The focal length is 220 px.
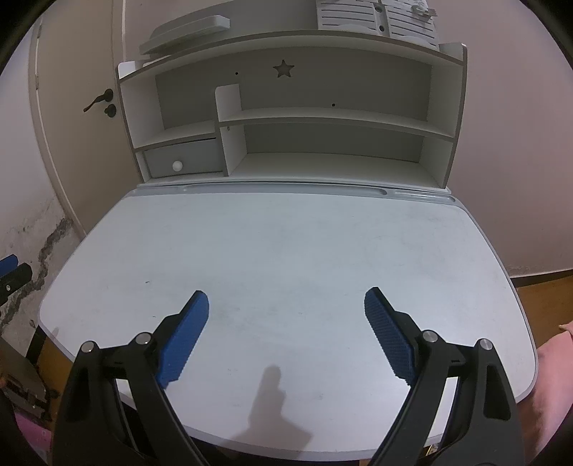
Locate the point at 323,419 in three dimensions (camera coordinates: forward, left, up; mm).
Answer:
(130, -30, -149)

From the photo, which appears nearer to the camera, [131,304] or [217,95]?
[131,304]

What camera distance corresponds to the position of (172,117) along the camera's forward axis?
0.504m

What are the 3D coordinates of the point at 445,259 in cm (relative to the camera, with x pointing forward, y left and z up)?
(24.8, -22.1, -3.3)

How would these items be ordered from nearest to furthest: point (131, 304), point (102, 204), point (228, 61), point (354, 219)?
point (131, 304) < point (354, 219) < point (228, 61) < point (102, 204)

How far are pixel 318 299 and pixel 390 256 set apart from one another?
11.6 cm

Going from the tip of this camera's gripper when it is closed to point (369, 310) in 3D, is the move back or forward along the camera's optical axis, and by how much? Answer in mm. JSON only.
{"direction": "back", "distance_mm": 26}

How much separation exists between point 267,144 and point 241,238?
1.146ft

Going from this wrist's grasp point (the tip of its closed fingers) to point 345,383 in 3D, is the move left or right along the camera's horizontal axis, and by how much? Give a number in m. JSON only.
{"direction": "right", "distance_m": 0.049}

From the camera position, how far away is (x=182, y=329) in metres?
0.078

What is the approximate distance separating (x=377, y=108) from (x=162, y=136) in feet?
1.796

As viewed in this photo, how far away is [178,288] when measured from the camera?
24.2cm

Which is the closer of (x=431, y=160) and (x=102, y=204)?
(x=431, y=160)

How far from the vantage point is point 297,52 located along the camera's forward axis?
1.239 ft

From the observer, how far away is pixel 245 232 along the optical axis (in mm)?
313

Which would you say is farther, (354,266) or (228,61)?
(228,61)

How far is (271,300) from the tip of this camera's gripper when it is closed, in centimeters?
10.3

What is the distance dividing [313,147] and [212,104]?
0.284 m

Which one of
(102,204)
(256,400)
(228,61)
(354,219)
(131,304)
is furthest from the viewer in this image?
(102,204)

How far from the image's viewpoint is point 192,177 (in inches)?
18.48

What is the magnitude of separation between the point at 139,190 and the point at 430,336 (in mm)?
600

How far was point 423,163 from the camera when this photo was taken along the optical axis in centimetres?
48.4

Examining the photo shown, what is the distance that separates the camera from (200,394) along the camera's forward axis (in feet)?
0.485

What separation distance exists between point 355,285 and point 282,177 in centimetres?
27.6

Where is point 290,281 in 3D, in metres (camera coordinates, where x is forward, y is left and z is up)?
(0.244, -0.004, -0.051)

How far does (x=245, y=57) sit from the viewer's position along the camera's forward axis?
39.2 centimetres

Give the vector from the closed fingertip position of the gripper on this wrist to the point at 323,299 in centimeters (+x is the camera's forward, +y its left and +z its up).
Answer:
(9.4, -3.7, -3.1)
